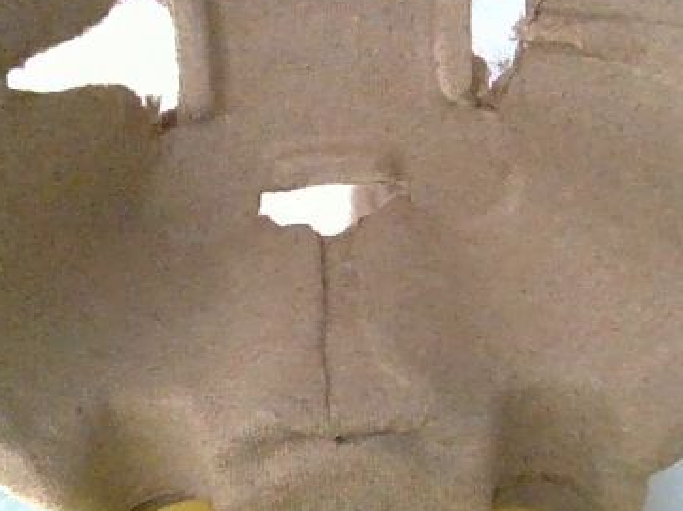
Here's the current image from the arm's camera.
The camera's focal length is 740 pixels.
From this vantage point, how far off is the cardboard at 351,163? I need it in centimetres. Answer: 9.8 centimeters
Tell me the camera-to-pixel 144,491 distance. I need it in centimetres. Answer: 9.0 centimeters
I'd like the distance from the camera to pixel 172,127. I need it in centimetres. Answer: 9.7 centimeters
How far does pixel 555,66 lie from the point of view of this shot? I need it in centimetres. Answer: 8.7 centimeters
